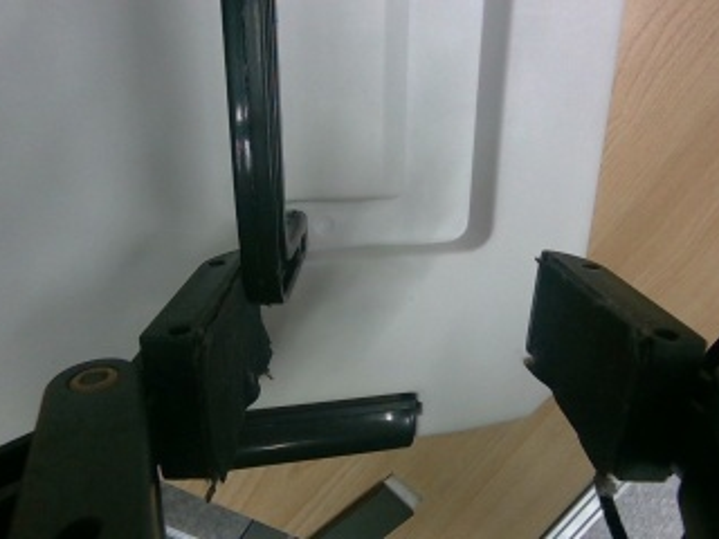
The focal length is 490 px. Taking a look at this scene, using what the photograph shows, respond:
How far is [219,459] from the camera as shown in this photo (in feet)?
0.249

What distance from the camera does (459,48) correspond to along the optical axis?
0.412 ft

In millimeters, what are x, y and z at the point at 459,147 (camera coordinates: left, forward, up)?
(-27, 133, 33)

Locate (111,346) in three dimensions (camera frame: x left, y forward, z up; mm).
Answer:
(66, 129, -21)

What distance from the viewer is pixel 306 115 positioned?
0.124 m

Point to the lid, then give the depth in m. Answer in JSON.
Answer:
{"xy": [99, 167], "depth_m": 0.116}

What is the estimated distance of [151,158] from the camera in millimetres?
118

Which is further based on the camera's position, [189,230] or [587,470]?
[587,470]

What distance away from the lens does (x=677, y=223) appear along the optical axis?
0.182 m

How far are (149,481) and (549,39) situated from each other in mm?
132

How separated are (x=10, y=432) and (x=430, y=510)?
15.4 centimetres

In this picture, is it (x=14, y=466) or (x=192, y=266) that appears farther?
(x=192, y=266)

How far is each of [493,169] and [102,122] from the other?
9.9 cm

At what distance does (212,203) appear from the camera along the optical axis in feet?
0.411

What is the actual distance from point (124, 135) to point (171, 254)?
3.1cm

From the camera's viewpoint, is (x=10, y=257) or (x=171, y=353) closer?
(x=171, y=353)

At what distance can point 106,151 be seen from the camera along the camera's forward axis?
0.115m

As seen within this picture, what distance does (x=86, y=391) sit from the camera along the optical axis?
0.067 meters
